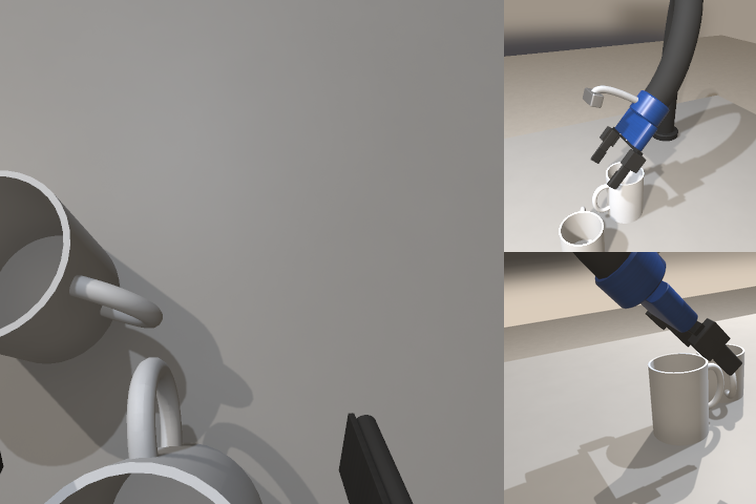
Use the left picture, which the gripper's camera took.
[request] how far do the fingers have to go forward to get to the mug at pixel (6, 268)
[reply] Something like 14.7 centimeters.
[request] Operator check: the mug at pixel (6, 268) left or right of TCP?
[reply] Hmm, left.
